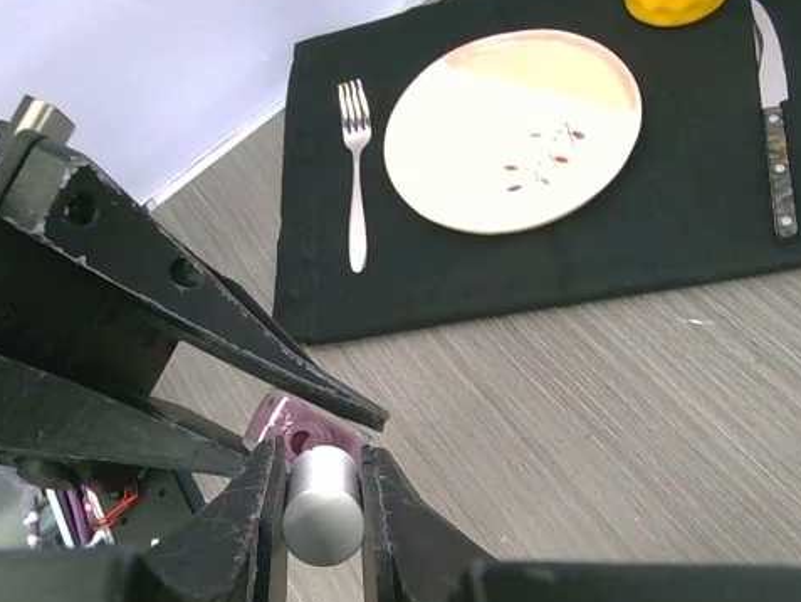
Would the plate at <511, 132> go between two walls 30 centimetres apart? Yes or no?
yes
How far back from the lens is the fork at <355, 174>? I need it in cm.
59.2 centimetres
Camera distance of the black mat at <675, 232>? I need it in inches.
18.6 inches
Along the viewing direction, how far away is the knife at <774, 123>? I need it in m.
0.475 metres
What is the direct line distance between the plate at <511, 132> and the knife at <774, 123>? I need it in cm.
19.0 centimetres
